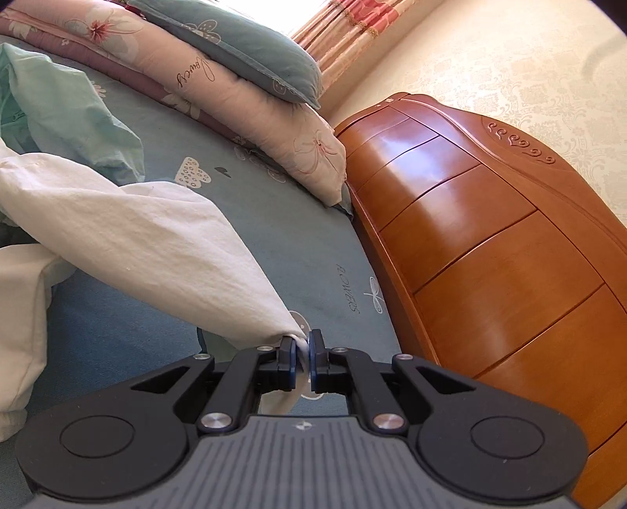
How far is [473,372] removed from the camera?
453mm

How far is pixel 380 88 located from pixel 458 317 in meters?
1.795

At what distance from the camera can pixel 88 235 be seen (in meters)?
0.107

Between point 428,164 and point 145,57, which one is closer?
point 145,57

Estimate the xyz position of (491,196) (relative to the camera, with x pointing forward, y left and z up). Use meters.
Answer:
(0.637, -0.494, 0.192)

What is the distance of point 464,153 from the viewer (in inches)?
31.05

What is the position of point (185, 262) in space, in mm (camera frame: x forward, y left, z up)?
(129, 55, 3)

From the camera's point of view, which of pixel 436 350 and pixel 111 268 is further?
pixel 436 350

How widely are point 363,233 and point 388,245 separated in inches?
4.83

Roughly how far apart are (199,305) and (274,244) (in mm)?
432

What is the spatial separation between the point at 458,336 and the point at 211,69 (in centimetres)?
88.0

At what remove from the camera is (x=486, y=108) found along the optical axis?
0.895 metres

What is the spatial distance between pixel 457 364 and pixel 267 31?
3.357 ft

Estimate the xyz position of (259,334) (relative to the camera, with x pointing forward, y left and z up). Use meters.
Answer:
(0.129, 0.020, -0.029)

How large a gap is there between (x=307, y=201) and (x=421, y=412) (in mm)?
796

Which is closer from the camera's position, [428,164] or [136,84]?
[136,84]

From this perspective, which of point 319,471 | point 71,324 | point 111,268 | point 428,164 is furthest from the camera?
point 428,164

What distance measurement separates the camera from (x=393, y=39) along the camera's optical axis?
174.7 centimetres

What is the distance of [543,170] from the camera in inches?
22.39

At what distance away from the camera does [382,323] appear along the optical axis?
62.4cm

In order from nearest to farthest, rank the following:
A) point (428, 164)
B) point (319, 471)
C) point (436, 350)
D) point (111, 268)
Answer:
point (319, 471), point (111, 268), point (436, 350), point (428, 164)

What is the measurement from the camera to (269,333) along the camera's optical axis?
129 mm

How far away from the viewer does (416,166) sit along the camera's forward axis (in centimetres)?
88.2
